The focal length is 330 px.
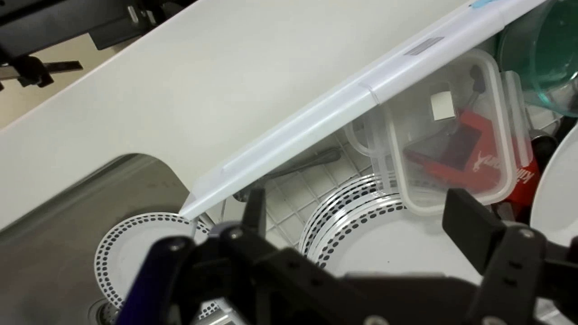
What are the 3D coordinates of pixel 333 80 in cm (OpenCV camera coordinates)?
(5.4, -10.6, 42.5)

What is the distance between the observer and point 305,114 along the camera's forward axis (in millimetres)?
363

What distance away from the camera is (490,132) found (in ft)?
1.301

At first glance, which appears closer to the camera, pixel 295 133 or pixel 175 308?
pixel 175 308

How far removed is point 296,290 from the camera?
0.268 feet

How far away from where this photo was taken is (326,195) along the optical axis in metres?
0.470

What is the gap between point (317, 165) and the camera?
45.7cm

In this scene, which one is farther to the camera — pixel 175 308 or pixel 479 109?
pixel 479 109

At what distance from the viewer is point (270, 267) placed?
90 mm

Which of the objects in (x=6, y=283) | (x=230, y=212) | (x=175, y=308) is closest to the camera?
(x=175, y=308)

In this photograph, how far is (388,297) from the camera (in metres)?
0.087

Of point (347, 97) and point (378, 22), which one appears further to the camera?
point (378, 22)

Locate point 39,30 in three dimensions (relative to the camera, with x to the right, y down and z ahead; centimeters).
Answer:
(-33.5, -17.6, 43.9)

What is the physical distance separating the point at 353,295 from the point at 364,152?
350 millimetres

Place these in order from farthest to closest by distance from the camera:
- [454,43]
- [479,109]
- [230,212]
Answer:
[230,212] → [479,109] → [454,43]

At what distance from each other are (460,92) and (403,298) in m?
0.365

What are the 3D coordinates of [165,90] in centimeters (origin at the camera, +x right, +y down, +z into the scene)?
(-15.9, -9.3, 41.9)

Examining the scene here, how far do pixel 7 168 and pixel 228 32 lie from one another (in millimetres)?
347

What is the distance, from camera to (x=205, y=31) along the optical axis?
40.1cm

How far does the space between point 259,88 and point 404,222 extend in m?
0.252

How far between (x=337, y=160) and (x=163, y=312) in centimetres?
39.0

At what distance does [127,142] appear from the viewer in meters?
0.438

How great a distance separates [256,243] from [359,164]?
368 mm
